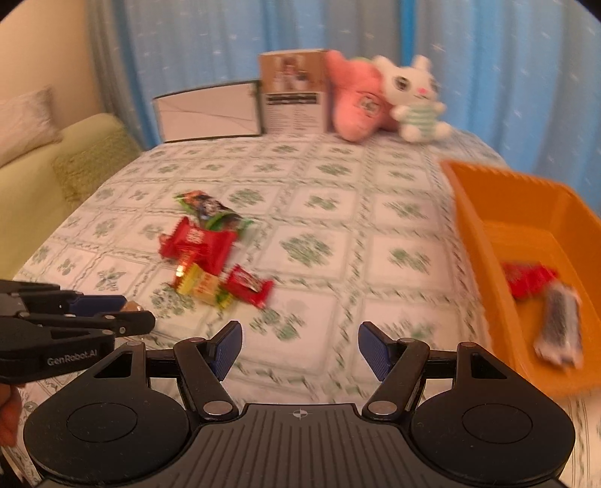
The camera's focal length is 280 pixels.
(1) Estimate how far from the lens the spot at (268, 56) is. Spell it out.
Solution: forty-five centimetres
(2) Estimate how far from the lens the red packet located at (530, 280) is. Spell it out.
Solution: eighteen centimetres
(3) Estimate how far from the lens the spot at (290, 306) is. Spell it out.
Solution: twenty-two centimetres
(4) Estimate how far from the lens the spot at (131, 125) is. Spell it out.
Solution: one hundred seventeen centimetres
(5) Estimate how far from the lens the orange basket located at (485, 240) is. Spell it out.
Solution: seventeen centimetres
